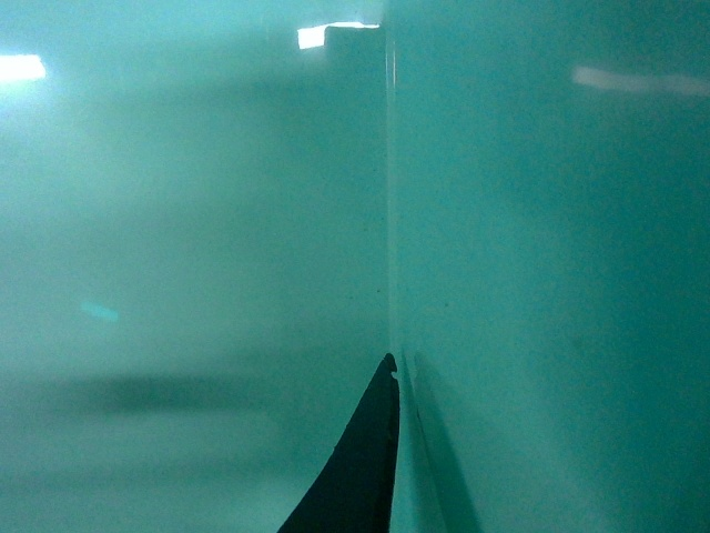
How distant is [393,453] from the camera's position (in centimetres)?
7.3

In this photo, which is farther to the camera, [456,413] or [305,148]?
[305,148]

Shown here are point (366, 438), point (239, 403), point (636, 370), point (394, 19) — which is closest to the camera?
point (636, 370)

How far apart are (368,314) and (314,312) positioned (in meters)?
0.01

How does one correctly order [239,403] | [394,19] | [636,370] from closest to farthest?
[636,370] → [394,19] → [239,403]

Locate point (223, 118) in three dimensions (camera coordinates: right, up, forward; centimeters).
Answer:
(-3.4, 3.8, 10.8)

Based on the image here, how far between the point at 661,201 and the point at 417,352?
59 millimetres

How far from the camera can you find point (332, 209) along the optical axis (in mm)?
111

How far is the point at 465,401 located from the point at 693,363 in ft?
0.12

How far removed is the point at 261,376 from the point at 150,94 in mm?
80

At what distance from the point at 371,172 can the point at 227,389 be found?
7.5cm

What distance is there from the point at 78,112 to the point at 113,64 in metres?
0.01

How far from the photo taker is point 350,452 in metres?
0.07

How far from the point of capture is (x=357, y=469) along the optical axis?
0.07 m

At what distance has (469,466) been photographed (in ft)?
0.25

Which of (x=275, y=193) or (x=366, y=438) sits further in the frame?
(x=275, y=193)

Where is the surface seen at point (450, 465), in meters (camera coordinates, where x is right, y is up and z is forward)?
(0.016, -0.035, 0.082)

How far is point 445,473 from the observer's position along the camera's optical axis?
0.275 feet

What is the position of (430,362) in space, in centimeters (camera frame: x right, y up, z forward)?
(1.4, -1.8, 9.1)

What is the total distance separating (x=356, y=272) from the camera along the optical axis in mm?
112

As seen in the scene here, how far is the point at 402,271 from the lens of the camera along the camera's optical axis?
108 millimetres

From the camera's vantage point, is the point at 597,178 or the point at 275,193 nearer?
the point at 597,178

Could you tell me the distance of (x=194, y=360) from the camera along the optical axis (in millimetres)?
124
